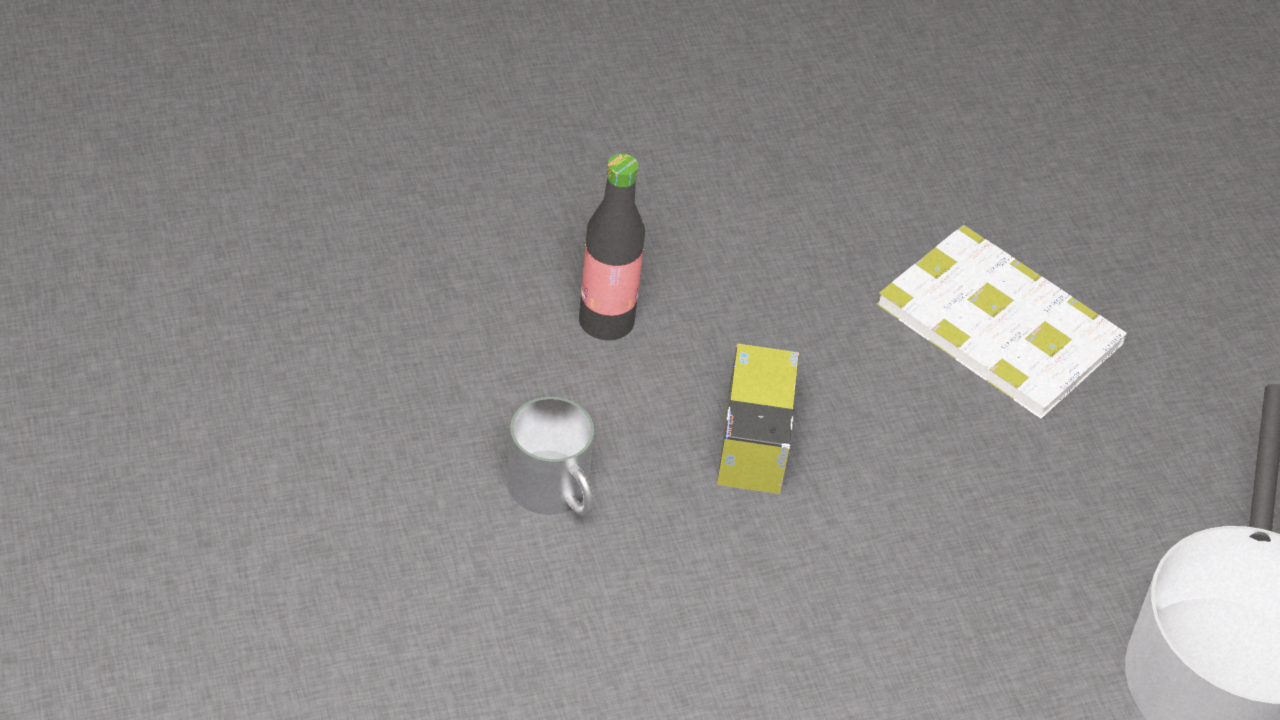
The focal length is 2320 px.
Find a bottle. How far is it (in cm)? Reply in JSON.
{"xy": [613, 256], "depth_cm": 236.7}
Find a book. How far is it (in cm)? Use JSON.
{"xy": [1002, 320], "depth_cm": 250.4}
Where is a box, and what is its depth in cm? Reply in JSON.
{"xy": [758, 419], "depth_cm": 230.5}
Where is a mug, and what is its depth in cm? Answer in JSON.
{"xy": [551, 457], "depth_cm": 234.8}
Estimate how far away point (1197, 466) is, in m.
2.415
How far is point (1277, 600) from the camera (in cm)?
226.9
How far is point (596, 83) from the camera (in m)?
2.729
